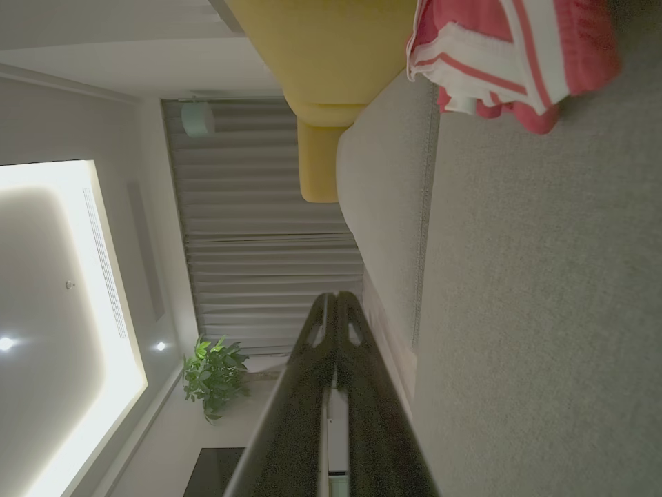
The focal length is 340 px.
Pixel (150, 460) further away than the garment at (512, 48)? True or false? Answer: True
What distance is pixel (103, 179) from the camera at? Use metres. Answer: Around 2.904 metres
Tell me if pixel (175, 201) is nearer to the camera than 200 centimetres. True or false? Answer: False
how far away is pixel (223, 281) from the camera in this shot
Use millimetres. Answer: Around 3921 millimetres
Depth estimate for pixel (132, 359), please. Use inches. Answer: Around 128.9 inches
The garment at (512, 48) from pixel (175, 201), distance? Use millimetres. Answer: Around 3893 millimetres
